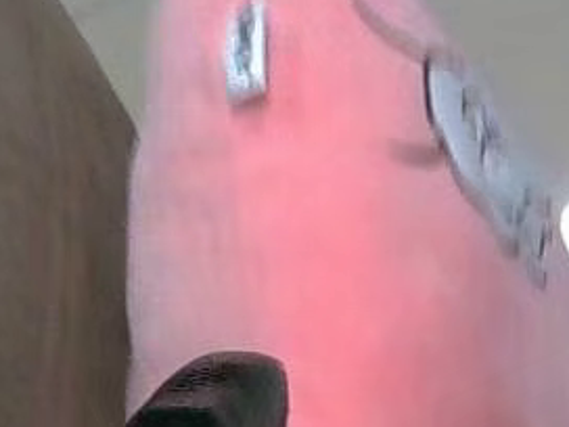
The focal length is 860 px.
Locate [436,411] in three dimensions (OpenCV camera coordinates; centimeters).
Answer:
(3.4, 4.5, 19.0)

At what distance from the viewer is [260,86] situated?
0.224 metres

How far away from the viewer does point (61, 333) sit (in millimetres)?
256

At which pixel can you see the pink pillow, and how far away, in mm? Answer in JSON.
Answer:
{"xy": [383, 409], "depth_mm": 184}

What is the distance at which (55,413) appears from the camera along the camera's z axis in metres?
0.242

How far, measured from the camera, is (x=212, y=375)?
0.298 ft

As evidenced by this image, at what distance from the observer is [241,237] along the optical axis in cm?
21.3

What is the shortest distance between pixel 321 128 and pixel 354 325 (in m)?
0.054

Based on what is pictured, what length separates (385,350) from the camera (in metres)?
0.190

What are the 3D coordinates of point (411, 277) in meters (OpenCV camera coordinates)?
(0.030, 0.015, 0.201)

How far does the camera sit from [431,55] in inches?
9.44

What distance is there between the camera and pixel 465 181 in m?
0.224

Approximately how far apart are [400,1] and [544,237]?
0.082 m
